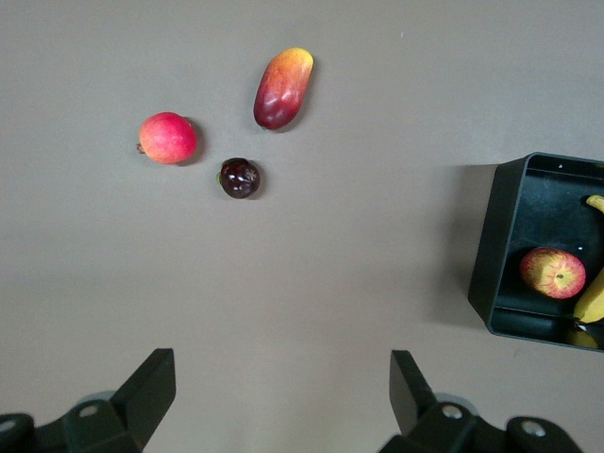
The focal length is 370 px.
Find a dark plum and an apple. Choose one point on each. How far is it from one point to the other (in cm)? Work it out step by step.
Dark plum: pixel (238, 176), depth: about 53.1 cm
Apple: pixel (552, 271), depth: about 49.8 cm
Difference in the image plane: about 45.7 cm
Depth difference = 53.1 - 49.8 = 3.3 cm
Total distance = sqrt(difference in the image plane^2 + depth difference^2) = sqrt(45.7^2 + 3.3^2) = 45.8 cm
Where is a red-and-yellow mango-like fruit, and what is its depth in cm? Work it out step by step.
Pixel: (281, 90)
Edge pixels: (269, 128), (296, 47)
Size in the image = sqrt((296 - 269)^2 + (128 - 47)^2) = 85 px
Physical size: about 11.7 cm
Depth = focal length * physical size / size in the image = 370 * 11.7 / 85 = 50.9 cm
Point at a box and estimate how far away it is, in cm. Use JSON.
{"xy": [538, 208], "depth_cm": 55.2}
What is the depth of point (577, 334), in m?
0.520
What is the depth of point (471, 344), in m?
0.595
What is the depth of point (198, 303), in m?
0.619
